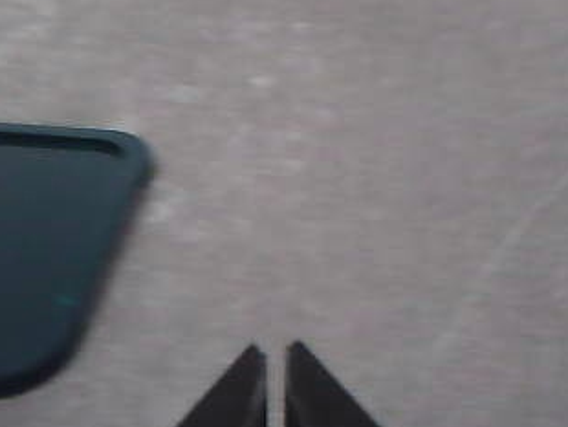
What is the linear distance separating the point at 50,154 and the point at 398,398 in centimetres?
20.3

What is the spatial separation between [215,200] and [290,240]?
4.3cm

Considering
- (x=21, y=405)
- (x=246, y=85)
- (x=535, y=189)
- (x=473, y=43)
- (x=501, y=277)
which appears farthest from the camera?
(x=473, y=43)

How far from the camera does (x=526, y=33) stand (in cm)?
52.6

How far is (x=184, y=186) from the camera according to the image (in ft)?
1.22

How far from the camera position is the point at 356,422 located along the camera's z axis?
0.10 meters

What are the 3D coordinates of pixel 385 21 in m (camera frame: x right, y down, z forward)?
(0.067, -0.126, 0.536)

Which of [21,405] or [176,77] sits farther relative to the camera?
[176,77]

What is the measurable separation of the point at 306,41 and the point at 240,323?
0.26 metres

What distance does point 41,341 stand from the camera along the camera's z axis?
0.28 meters

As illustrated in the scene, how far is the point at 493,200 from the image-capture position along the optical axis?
0.37 metres

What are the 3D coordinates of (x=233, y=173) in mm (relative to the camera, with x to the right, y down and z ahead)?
(-23, -19, 382)

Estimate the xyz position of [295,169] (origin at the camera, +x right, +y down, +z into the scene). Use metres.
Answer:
(0.006, -0.021, 0.385)

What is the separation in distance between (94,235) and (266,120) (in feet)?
0.42

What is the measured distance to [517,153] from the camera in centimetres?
40.4

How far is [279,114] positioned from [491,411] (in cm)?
20.7

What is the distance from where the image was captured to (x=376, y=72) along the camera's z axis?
473mm

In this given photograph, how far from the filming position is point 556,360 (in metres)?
0.29

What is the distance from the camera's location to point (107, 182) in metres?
0.36

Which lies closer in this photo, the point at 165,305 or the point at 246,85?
the point at 165,305

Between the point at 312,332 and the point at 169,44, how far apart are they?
0.845ft

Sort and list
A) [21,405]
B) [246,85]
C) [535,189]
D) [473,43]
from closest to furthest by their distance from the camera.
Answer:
[21,405]
[535,189]
[246,85]
[473,43]
